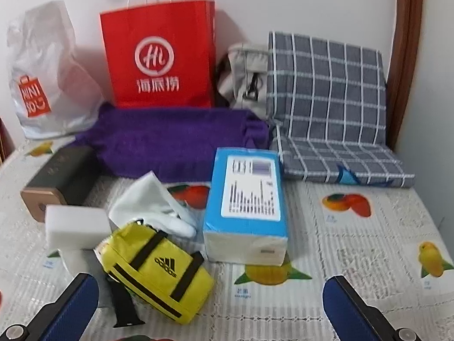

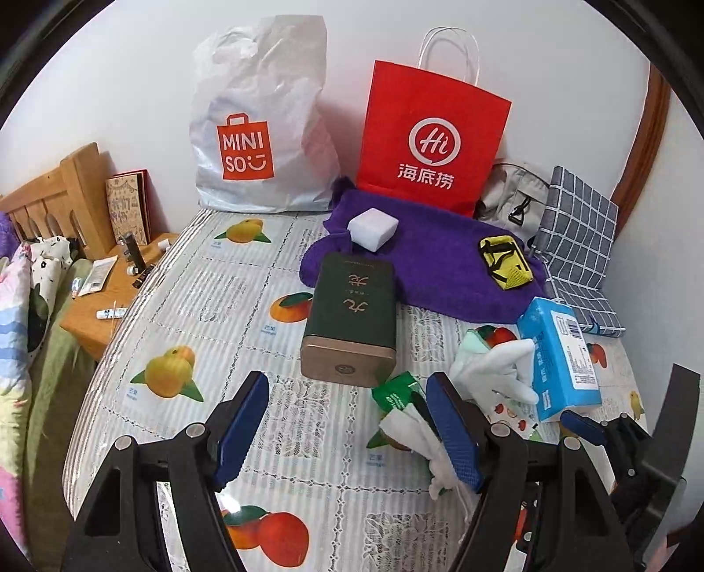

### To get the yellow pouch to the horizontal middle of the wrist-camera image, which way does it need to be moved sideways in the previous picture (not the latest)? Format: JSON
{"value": "right"}

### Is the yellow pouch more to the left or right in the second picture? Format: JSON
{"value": "right"}

